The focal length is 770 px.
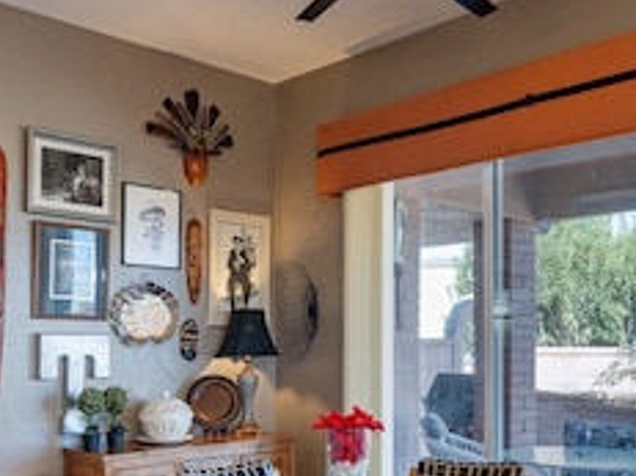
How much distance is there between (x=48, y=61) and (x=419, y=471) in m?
2.85

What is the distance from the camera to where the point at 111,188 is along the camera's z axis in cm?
439

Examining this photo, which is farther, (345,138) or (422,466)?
(345,138)

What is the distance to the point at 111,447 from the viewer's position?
3.96m

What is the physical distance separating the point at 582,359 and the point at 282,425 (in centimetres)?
206

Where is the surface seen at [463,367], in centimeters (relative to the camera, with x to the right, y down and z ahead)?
(79, 71, 406)

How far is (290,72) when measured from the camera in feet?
16.6

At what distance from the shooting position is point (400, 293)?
4.50m

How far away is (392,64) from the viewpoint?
4.47m

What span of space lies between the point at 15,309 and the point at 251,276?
4.81 ft

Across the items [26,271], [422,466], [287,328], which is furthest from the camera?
[287,328]

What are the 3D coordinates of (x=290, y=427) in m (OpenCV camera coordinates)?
(-0.17, 1.22, 4.78)

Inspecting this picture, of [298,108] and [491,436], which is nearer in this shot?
[491,436]

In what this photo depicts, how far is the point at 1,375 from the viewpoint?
12.8 feet

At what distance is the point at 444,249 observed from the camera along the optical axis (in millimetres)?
4282

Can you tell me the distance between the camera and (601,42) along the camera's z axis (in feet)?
11.3

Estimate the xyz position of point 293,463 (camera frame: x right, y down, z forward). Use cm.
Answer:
(-14, 137, 453)

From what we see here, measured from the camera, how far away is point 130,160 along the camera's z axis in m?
4.51

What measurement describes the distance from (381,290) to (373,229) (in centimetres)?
35

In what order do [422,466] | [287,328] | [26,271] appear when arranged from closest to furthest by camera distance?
[422,466] → [26,271] → [287,328]

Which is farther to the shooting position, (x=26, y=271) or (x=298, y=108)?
(x=298, y=108)

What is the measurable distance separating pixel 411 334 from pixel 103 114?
6.92 feet

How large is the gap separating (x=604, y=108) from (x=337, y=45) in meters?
1.73
